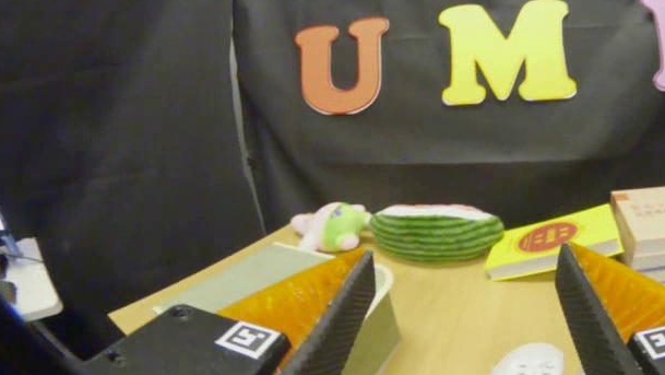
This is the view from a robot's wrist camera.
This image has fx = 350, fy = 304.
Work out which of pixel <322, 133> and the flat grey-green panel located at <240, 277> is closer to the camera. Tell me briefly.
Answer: The flat grey-green panel located at <240, 277>.
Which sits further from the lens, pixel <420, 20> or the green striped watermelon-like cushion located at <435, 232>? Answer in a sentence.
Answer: Pixel <420, 20> is further.
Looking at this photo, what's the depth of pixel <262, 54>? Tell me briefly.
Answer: Roughly 106.9 cm.
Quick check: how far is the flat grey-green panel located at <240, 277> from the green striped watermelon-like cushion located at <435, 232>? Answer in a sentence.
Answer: My estimate is 39.4 cm.
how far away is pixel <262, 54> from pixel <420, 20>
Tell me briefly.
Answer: Straight line: 54.0 cm.
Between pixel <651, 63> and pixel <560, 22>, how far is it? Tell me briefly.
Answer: Around 26.1 cm, point to point.
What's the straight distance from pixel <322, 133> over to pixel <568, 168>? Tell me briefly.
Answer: Around 70.5 cm.
